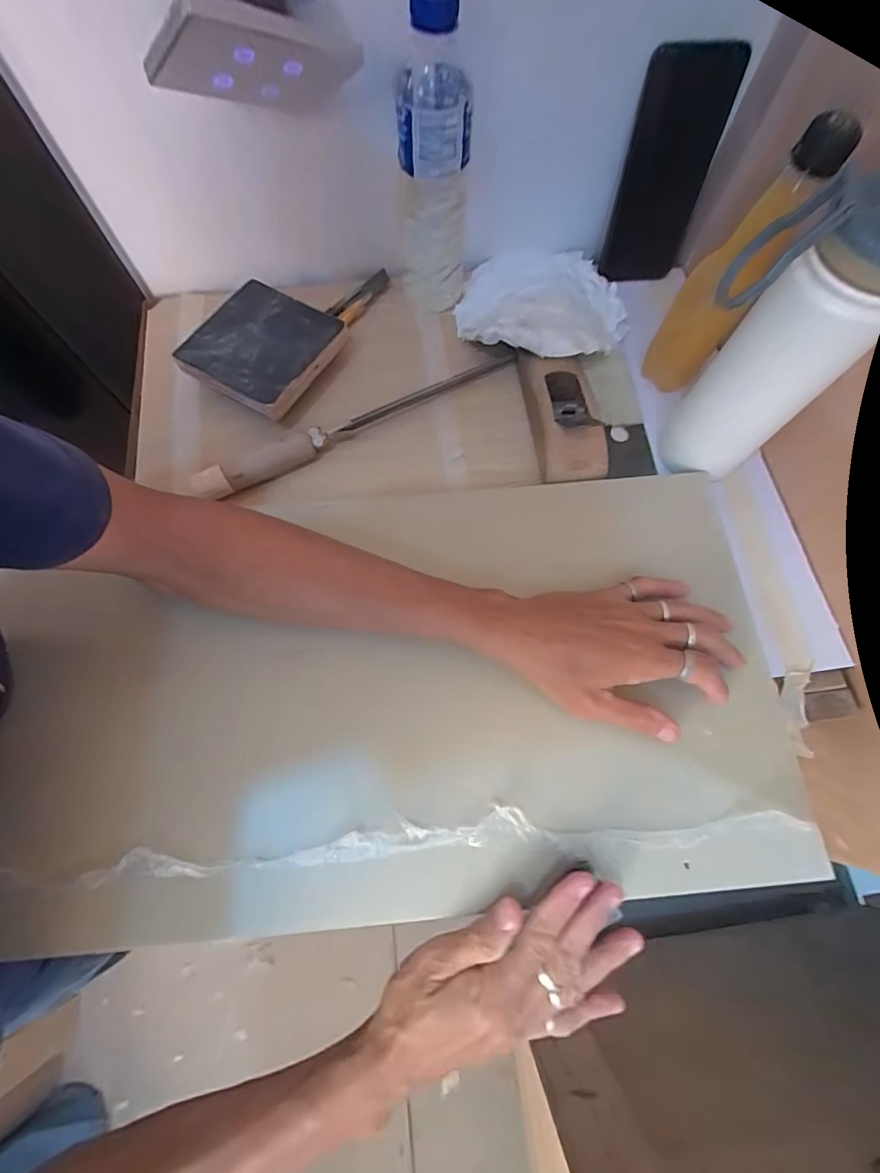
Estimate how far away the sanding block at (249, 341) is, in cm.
43.4
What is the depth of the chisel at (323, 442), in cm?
43.1
